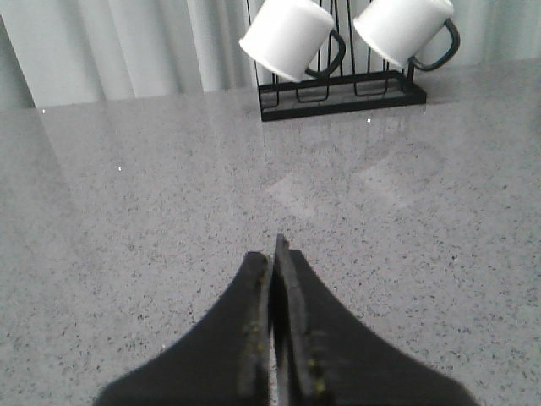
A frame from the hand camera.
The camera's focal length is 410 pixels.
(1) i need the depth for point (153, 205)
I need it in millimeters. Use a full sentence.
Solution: Point (153, 205) sits 402 millimeters from the camera.
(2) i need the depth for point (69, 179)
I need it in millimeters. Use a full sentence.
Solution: Point (69, 179) sits 469 millimeters from the camera.
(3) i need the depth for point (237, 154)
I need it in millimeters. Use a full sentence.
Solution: Point (237, 154) sits 485 millimeters from the camera.
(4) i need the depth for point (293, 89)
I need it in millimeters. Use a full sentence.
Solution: Point (293, 89) sits 664 millimeters from the camera.
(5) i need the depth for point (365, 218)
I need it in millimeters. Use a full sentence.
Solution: Point (365, 218) sits 351 millimeters from the camera.
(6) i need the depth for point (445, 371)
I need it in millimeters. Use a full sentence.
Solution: Point (445, 371) sits 225 millimeters from the camera.
